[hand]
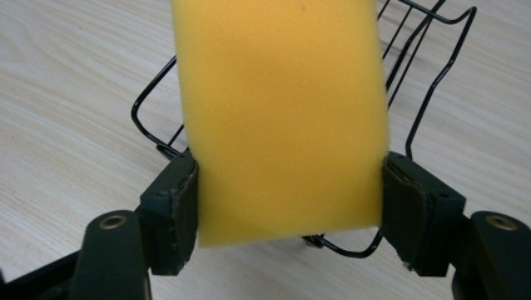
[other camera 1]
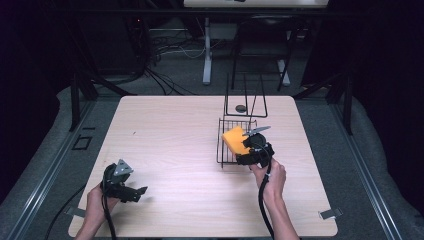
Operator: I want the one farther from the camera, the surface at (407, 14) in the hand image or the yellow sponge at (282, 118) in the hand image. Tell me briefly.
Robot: It would be the surface at (407, 14) in the hand image.
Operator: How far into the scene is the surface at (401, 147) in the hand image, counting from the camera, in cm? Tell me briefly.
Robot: 20.9 cm, roughly.
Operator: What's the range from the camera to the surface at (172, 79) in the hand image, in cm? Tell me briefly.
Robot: Roughly 22.2 cm.
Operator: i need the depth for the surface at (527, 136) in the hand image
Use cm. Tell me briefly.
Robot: That's 21.4 cm.
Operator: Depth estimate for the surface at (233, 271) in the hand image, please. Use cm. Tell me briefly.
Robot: About 17.5 cm.
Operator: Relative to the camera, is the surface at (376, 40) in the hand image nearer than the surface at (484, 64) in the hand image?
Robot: yes
